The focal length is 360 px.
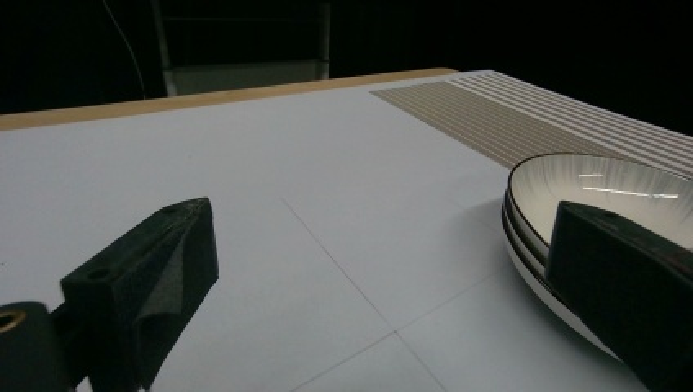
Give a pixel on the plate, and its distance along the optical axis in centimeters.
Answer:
(603, 185), 27.2 centimeters

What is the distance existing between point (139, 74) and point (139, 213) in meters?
1.461

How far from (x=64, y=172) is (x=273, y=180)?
0.163 meters

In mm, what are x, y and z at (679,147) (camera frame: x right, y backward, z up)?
(390, -410, 56)

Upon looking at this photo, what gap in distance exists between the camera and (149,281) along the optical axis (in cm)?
6.3

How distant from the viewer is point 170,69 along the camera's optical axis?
4.839 feet

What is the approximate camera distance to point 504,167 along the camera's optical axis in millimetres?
344

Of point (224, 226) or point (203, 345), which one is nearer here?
point (203, 345)

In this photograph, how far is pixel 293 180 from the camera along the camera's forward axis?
0.970 ft

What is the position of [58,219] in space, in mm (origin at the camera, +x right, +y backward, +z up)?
(-189, -231, -16)

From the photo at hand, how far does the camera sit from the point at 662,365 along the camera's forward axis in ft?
0.209

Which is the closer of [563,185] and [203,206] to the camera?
[203,206]

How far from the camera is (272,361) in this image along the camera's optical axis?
16.5 cm

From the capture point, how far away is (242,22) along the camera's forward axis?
1484 mm

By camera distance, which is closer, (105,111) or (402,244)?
(402,244)

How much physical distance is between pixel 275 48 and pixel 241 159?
1.429m

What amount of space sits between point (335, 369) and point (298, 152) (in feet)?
0.706

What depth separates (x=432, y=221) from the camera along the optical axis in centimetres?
26.6
